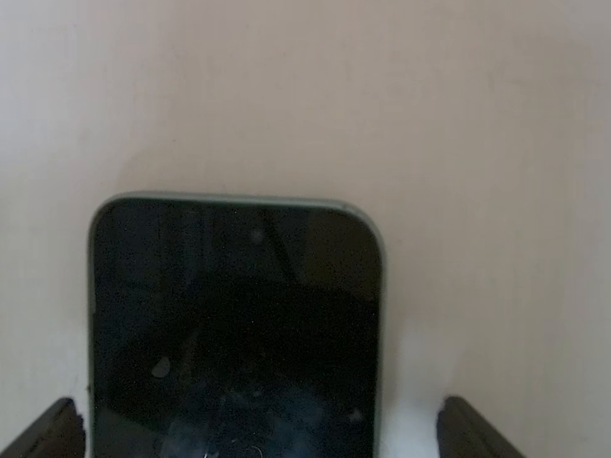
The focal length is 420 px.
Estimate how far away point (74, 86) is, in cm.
11.1
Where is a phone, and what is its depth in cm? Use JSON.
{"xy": [235, 306], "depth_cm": 10.0}
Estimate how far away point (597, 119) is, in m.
0.090
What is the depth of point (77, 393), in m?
0.116
